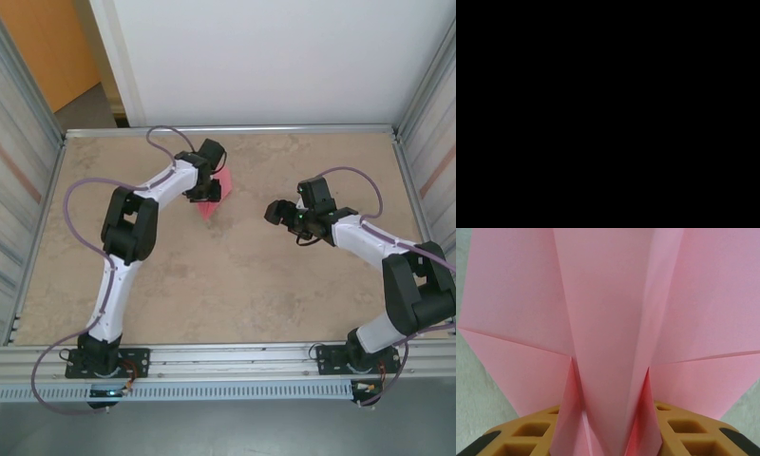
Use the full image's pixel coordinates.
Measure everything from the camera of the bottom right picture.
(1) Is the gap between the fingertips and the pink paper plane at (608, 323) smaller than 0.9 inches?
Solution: no
